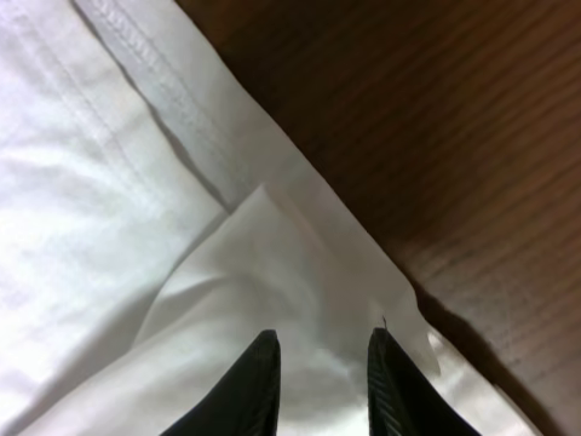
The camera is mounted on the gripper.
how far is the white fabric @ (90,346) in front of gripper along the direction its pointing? 3.1 cm along the approach axis.
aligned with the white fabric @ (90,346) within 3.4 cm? no
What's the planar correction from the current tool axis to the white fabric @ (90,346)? You'd move 8.0 cm left and 2.5 cm down.
